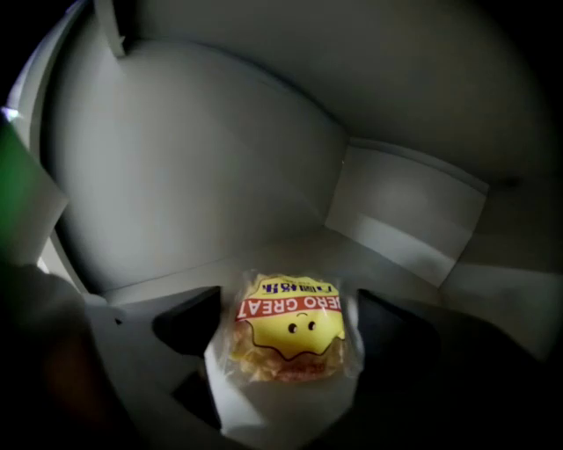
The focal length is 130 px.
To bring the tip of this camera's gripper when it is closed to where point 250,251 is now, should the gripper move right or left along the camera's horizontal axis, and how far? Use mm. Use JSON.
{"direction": "left", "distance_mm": 42}

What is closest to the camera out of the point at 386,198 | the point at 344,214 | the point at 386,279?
the point at 386,279

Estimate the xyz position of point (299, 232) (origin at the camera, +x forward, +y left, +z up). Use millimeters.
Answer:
(255, -30, -14)

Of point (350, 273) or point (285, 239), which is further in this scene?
point (285, 239)

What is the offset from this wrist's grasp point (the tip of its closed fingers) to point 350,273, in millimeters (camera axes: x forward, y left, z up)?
(71, -105, -19)

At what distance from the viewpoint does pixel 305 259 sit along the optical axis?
19.2 centimetres

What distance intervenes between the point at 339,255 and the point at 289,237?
0.308 ft

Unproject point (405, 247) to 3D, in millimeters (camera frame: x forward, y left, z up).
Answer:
(201, -233, -43)

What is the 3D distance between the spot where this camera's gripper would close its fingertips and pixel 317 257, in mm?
113

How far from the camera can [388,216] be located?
0.218 meters

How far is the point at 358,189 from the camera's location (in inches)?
9.89

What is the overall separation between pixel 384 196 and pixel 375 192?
0.066 ft

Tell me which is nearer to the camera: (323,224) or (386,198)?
(386,198)

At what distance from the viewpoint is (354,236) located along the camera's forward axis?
27.3 cm

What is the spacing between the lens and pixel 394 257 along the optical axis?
217 mm

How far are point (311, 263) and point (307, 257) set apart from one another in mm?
12

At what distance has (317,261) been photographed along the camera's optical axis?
19.3cm

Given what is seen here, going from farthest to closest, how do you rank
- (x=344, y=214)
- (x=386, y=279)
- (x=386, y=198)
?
1. (x=344, y=214)
2. (x=386, y=198)
3. (x=386, y=279)

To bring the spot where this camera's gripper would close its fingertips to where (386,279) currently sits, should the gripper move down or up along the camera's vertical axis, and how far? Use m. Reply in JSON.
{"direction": "down", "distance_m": 0.035}

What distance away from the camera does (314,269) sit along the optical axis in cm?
17.6

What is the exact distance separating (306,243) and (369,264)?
119mm

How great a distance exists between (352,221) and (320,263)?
0.467 ft

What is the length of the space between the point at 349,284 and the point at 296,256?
8.5 cm

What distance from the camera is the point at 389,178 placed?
0.671 ft

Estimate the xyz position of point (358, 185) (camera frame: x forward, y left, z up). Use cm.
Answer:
(25.0, -15.5, 8.3)

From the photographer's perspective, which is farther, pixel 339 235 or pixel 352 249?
pixel 339 235

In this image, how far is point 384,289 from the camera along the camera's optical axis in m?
0.156
